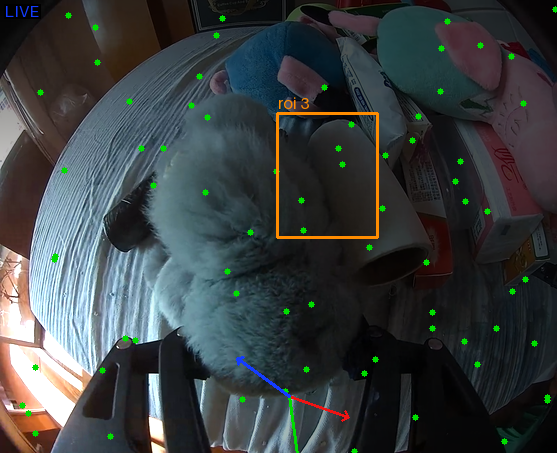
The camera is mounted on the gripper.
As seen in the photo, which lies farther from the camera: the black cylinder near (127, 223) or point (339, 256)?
The farther one is the black cylinder near (127, 223).

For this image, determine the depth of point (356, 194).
Roughly 9.3 centimetres.

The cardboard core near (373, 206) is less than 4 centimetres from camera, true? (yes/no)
no

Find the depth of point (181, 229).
That's 7.5 centimetres.

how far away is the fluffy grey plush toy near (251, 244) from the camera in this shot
About 7.2 centimetres.

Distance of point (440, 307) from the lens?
Somewhere near 11.7 centimetres.

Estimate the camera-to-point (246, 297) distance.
7.1 centimetres from the camera.

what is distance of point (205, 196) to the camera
Depth: 7.2 centimetres.

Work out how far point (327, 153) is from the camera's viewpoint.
The depth is 10.9 centimetres.

